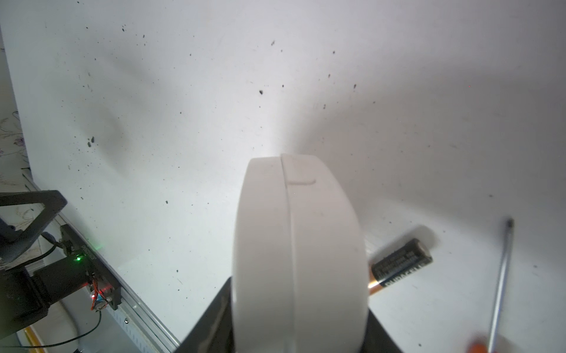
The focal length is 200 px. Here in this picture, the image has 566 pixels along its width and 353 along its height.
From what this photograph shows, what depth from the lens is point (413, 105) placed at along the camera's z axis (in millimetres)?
108

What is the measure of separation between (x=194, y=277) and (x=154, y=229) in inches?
3.19

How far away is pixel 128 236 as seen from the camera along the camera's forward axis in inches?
11.95

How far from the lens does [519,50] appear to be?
0.087 m

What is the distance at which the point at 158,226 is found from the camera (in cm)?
25.5

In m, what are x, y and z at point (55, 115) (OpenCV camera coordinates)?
(-0.372, -0.091, 0.322)

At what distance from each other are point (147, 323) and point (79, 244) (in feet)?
0.683

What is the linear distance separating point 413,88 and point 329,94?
1.78 inches

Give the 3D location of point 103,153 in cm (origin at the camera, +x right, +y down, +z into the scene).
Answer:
(-25.5, -2.9, 27.8)

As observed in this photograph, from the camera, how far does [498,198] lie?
10.1 centimetres

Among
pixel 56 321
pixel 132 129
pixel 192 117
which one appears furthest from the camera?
pixel 56 321

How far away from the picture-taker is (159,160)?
221 mm

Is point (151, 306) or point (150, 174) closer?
point (150, 174)

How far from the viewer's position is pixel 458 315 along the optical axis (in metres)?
0.122

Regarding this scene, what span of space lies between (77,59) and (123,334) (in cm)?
48.6

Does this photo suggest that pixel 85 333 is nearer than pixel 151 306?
No

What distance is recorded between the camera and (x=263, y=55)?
0.138 metres
